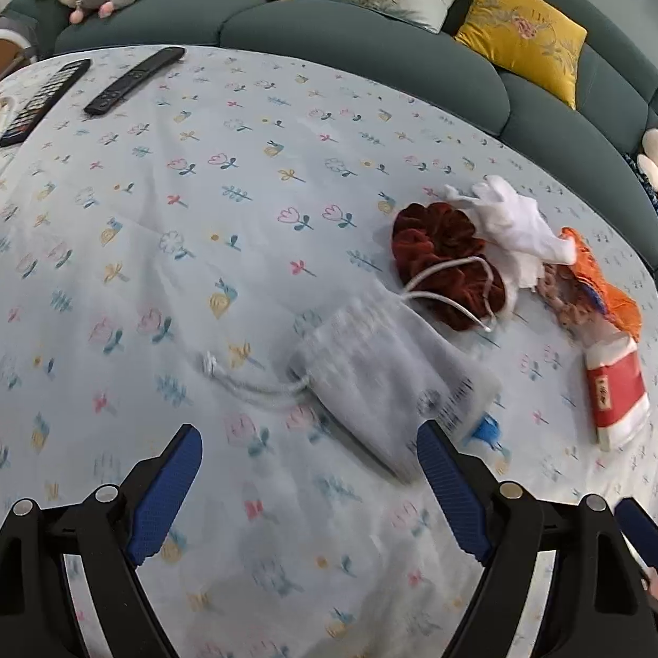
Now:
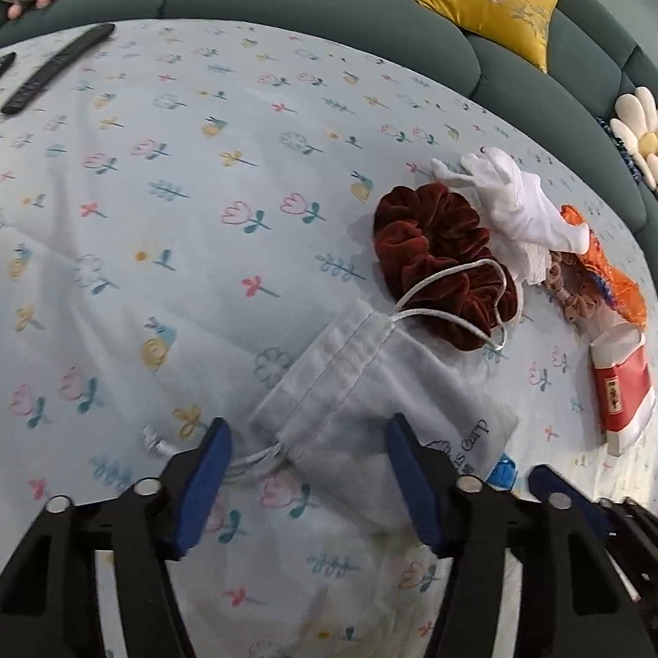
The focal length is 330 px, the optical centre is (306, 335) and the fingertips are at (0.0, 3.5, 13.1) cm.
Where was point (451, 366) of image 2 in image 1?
[447, 340]
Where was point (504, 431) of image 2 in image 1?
[487, 392]
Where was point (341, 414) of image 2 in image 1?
[356, 360]
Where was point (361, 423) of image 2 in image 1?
[371, 370]
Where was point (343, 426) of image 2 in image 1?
[357, 371]
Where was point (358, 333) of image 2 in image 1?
[373, 303]
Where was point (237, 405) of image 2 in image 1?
[278, 347]
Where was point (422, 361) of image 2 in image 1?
[422, 330]
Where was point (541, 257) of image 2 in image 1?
[532, 266]
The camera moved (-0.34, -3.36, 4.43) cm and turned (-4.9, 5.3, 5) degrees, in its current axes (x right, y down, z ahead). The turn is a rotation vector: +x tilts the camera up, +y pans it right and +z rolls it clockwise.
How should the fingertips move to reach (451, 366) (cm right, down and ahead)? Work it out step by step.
Match in image 1: (447, 340)
Lens distortion: small
Without the rotation = (447, 340) rotated by (4.9, -5.3, -5) degrees = (411, 301)
Shift in y = 301 - 366 = -65 px
Pixels from centre = 301 - 335 = -34 px
Depth = (focal length * move down - pixels from centre * move ahead) / shift = (330 * (-3.36) - (-34) * 4.43) / (-65) = (-1108.8 - (-150.62)) / (-65) = -958.18 / (-65) = 14.7 cm
Right of the camera ≈ 7.0 cm
Down from the camera ≈ 1.5 cm
Offset = (right, down, depth) - fingertips = (7.0, 1.5, 14.7) - (0.0, 3.5, 13.1) = (7.0, -2.0, 1.6) cm
Is that point where the fingertips would close? no
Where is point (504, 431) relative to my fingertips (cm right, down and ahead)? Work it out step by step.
Match in image 1: (487, 392)
Lens distortion: too large to triangulate
Estimated depth ≈ 12.4 cm
Right of the camera ≈ 8.9 cm
Down from the camera ≈ 4.3 cm
Offset = (right, down, depth) - fingertips = (8.9, 4.3, 12.4) - (0.0, 3.5, 13.1) = (8.9, 0.8, -0.7) cm
Is that point where the fingertips would close? no
